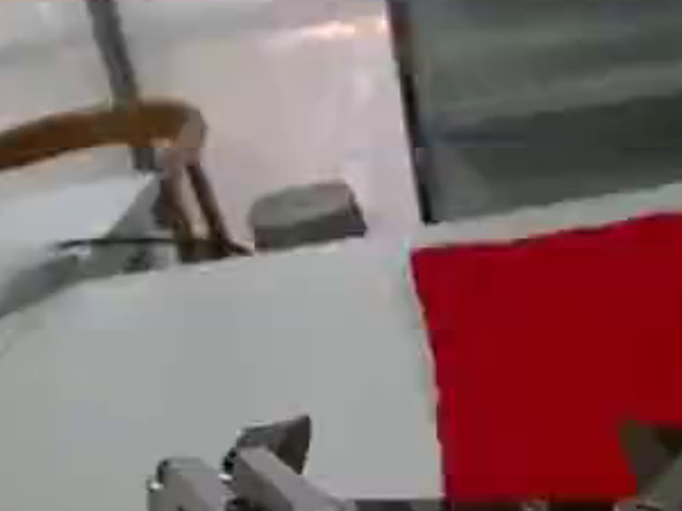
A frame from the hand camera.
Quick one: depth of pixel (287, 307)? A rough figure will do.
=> 59 cm
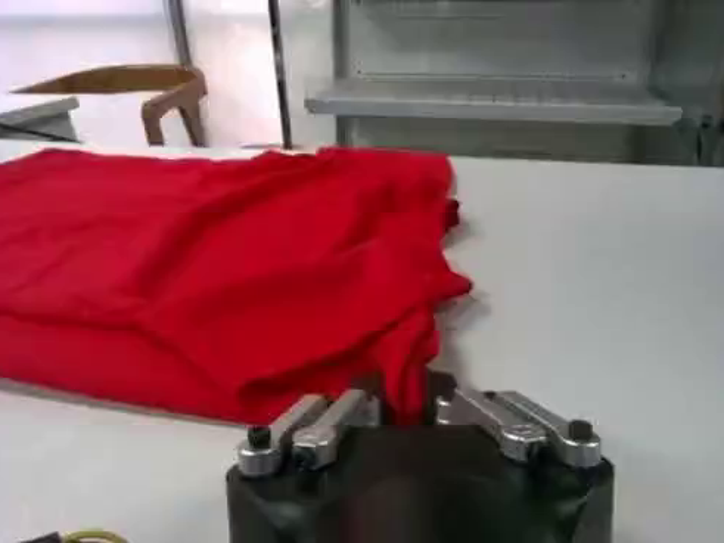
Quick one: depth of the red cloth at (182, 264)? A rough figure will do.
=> 34 cm
